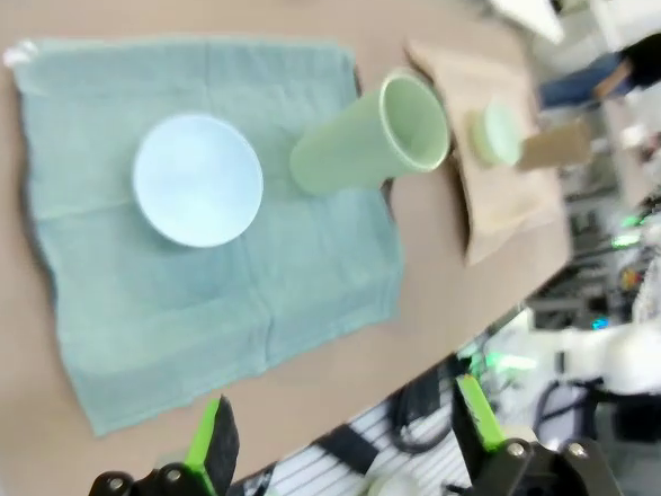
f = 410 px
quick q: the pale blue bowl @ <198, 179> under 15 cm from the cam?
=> no
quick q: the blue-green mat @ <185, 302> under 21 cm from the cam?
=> no
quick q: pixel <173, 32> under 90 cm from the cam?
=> yes
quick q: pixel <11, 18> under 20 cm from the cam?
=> no
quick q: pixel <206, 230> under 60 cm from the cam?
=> yes
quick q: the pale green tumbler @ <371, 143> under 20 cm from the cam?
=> no
